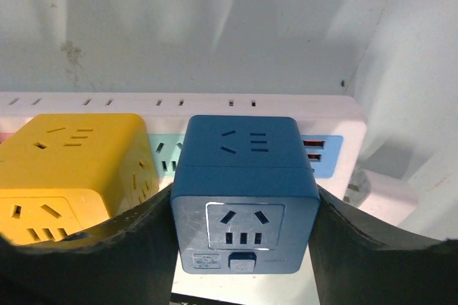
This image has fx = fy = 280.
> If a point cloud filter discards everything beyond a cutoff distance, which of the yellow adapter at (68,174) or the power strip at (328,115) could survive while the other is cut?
the yellow adapter
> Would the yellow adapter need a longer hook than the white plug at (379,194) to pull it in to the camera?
no
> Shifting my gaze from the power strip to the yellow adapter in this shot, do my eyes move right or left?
left
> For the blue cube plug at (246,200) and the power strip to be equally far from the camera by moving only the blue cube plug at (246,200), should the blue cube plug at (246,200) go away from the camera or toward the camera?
away from the camera
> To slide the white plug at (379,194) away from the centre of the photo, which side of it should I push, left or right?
left
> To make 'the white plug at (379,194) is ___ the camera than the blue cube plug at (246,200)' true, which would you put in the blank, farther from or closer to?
farther from
